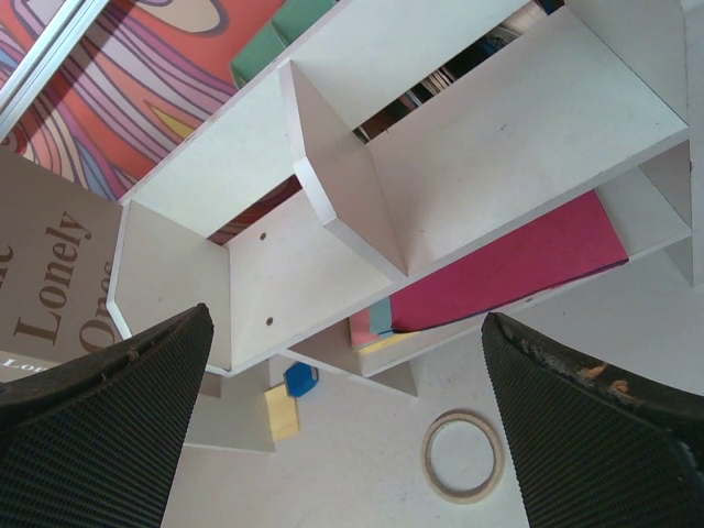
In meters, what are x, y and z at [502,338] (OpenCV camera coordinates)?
(0.046, 0.021, 0.133)

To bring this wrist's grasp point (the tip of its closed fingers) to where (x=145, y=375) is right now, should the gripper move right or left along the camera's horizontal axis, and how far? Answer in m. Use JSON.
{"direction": "left", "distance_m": 0.047}

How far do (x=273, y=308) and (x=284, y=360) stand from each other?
1.110 ft

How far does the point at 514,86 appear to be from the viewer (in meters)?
0.316

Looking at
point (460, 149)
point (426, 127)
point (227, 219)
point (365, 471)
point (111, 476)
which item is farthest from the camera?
point (365, 471)

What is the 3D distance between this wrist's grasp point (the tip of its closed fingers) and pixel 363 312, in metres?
0.315

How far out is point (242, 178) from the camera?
15.06 inches

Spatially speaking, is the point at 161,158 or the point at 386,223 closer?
the point at 386,223

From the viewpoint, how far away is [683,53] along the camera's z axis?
202 millimetres

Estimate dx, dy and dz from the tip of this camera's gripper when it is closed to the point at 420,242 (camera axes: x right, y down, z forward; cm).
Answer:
(5.2, -3.6, 16.3)

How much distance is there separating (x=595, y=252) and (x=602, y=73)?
0.138 m

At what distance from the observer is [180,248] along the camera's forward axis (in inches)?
15.76

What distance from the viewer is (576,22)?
11.99 inches

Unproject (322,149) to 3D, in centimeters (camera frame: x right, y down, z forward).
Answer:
(-1.8, -7.6, 27.6)

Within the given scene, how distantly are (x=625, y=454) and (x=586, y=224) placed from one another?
334 mm

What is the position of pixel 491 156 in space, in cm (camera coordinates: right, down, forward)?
(9.8, -7.9, 30.5)

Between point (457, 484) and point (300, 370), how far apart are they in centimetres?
26.9

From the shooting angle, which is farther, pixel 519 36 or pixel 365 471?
pixel 365 471

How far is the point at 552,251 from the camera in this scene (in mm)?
371

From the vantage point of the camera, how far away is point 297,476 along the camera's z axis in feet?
1.960

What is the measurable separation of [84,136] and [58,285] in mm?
408

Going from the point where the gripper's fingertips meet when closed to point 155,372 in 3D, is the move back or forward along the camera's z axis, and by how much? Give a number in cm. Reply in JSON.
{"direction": "back", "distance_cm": 4.1}

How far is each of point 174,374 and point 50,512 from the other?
4.7 cm

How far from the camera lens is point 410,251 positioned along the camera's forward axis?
31.4 cm

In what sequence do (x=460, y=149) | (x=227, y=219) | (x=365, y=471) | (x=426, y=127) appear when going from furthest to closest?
(x=365, y=471), (x=227, y=219), (x=426, y=127), (x=460, y=149)

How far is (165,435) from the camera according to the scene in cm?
11.5

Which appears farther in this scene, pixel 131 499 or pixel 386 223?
pixel 386 223
